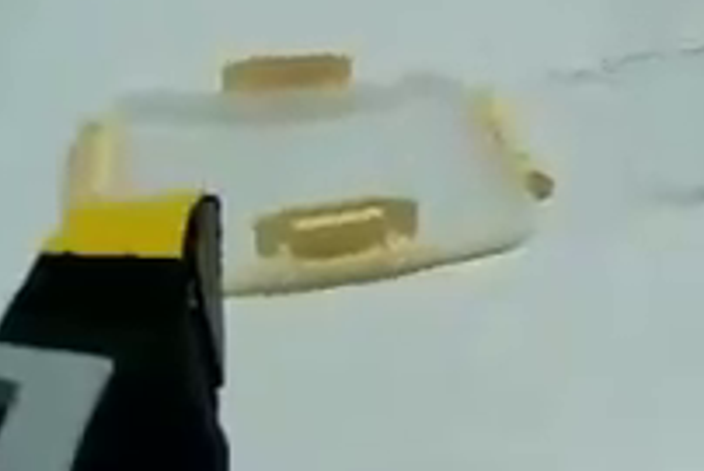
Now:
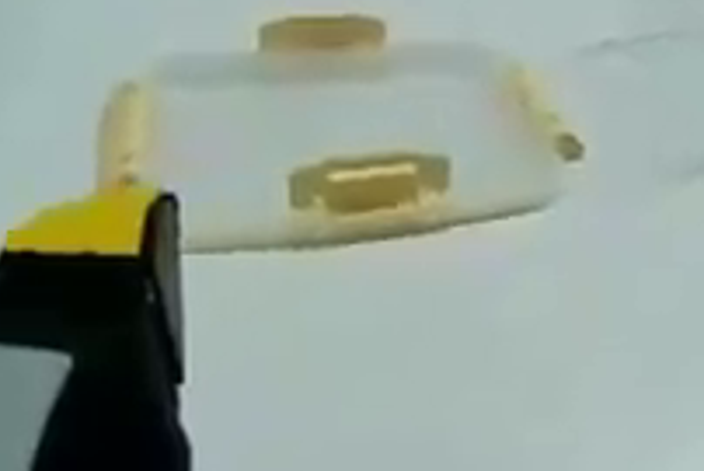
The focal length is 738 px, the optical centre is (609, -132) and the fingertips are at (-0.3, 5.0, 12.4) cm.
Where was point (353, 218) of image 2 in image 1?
[320, 264]
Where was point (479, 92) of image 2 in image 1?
[448, 127]
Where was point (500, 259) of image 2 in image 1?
[474, 299]
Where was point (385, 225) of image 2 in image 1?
[354, 269]
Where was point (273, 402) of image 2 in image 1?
[250, 450]
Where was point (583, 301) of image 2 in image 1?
[559, 342]
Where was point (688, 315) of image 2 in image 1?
[665, 352]
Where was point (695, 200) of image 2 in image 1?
[671, 232]
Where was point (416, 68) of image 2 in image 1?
[384, 104]
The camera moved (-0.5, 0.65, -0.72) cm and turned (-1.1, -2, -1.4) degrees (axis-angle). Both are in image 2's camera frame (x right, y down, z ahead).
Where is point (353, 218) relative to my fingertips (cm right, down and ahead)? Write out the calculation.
Same point in image 1: (320, 264)
Lens distortion: too large to triangulate
Depth by eye ~ 23.3 cm
Right of the camera ~ -9.2 cm
Down from the camera ~ 12.5 cm
From the fingertips = (right, down, depth) - fingertips = (-9.2, 12.5, 23.3) - (-0.3, 5.0, 12.4) = (-8.9, 7.5, 10.9) cm
Is that point where the fingertips would close? no
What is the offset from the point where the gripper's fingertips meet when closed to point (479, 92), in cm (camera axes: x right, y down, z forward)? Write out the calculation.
Same point in image 1: (448, 127)
Lens distortion: too large to triangulate
Depth by eye ~ 33.4 cm
Right of the camera ~ -6.2 cm
Down from the camera ~ 10.5 cm
From the fingertips = (right, down, depth) - fingertips = (-6.2, 10.5, 33.4) - (-0.3, 5.0, 12.4) = (-5.9, 5.5, 21.0) cm
Is that point where the fingertips would close? no
